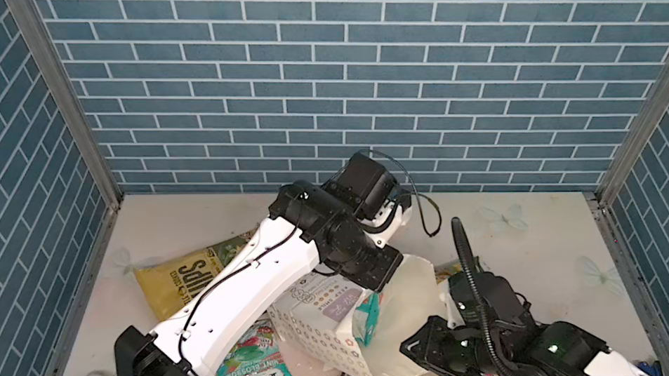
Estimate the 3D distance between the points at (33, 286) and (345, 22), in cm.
75.1
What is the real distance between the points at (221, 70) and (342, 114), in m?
0.260
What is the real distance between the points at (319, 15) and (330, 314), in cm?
53.6
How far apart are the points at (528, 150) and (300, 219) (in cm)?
81.1
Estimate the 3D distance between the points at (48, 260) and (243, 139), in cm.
46.3
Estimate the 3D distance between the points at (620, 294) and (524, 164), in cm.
35.5
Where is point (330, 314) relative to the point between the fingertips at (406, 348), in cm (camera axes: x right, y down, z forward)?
-11.4, -4.6, 3.3
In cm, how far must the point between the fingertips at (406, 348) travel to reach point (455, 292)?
19.5
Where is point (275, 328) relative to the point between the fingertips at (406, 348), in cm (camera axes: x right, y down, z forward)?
-22.2, 0.3, 19.7
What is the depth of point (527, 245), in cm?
116.9
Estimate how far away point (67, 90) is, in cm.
102.6
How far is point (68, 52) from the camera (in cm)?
99.0
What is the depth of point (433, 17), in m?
0.934
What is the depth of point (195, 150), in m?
1.179
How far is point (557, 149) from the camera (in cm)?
117.7
